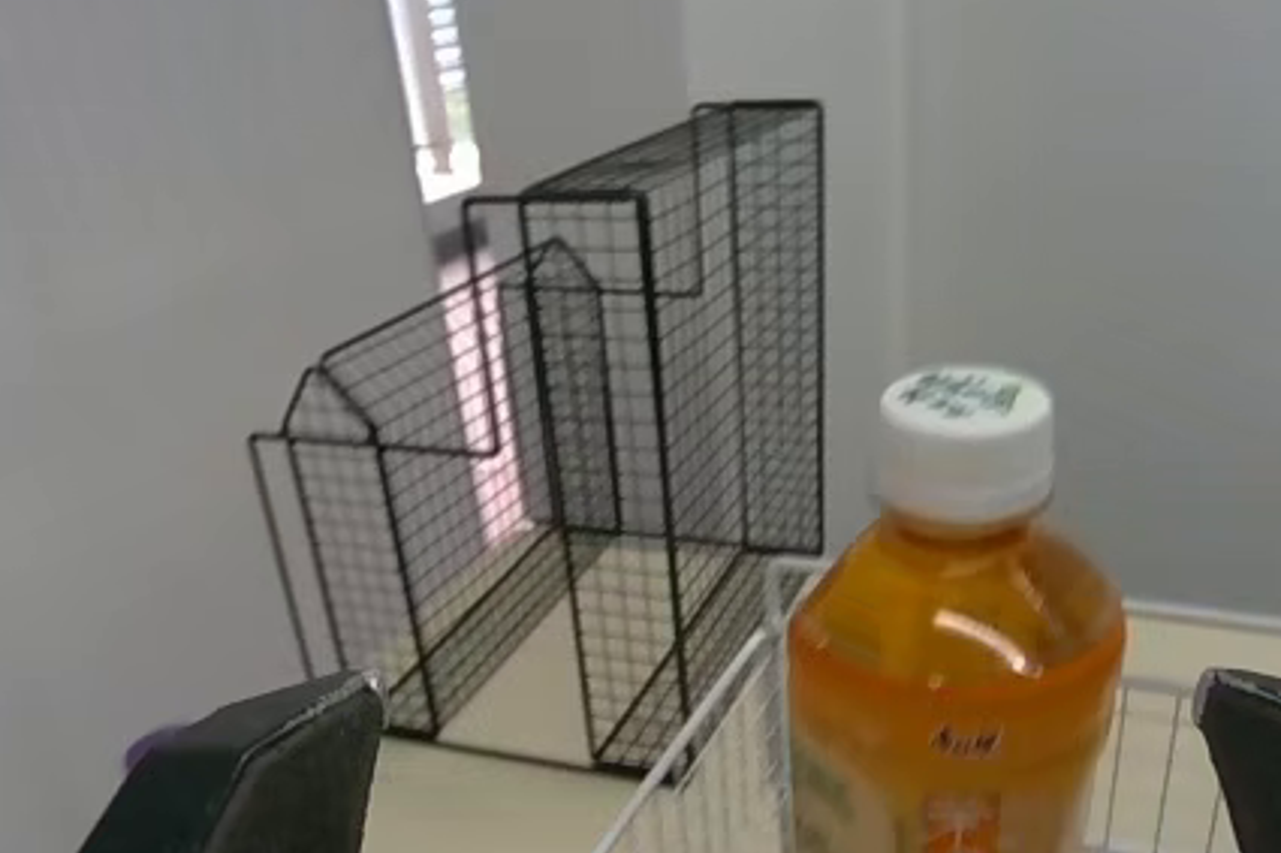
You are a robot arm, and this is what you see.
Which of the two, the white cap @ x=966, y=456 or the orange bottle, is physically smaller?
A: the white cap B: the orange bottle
A
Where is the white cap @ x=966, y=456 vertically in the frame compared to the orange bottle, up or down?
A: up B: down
A
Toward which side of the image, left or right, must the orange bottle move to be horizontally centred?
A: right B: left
B
